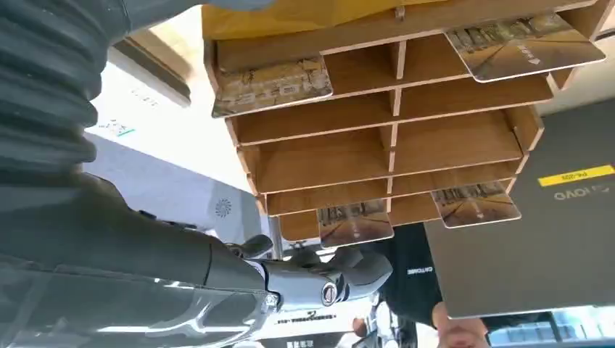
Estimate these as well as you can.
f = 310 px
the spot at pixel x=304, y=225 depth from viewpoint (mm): 294
